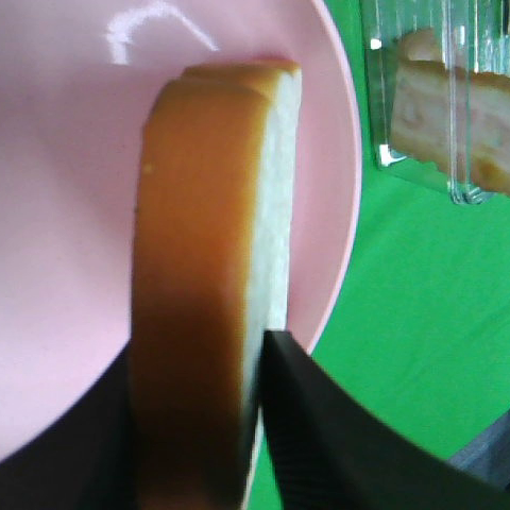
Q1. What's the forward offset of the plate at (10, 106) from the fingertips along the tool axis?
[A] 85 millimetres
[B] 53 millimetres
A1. [B]

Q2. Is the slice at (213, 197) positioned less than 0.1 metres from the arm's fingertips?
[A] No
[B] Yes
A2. [B]

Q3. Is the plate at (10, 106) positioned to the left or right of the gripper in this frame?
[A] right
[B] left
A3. [B]

